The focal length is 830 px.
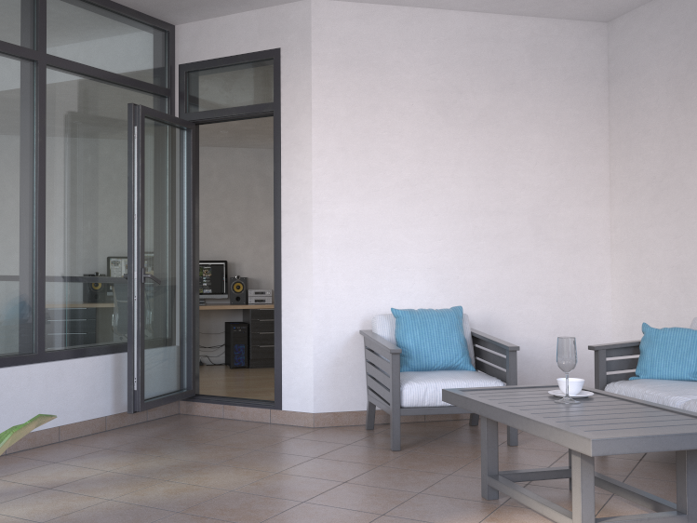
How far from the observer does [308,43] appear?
558 centimetres

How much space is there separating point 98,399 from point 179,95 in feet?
7.55

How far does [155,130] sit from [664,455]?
378 cm

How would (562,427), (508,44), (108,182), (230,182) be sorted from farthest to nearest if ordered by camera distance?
(230,182) → (508,44) → (108,182) → (562,427)

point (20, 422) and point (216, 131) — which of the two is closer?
point (20, 422)

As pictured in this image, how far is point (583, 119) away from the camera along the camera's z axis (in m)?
6.17

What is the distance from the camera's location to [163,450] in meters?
4.83

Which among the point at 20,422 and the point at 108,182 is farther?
the point at 108,182

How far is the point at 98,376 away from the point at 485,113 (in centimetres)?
324

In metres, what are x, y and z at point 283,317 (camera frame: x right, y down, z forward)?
(-0.45, 0.39, 5.66)

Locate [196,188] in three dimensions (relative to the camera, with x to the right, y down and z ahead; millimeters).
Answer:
(-1147, -552, 6190)

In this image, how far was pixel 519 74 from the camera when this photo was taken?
602 centimetres

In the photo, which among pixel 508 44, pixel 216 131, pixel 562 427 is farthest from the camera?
pixel 216 131

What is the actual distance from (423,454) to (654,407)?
5.12ft

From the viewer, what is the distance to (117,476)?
4.21 m

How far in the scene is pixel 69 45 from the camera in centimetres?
523

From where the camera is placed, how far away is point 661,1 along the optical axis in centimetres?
565

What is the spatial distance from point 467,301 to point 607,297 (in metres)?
1.12

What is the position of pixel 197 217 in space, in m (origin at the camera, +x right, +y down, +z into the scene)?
(-1.14, -0.33, 6.20)

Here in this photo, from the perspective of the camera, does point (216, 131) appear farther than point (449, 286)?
Yes

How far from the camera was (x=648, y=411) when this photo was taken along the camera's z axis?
3.45m

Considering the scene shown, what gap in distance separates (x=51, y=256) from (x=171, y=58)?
187cm

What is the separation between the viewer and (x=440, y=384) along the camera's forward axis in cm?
492
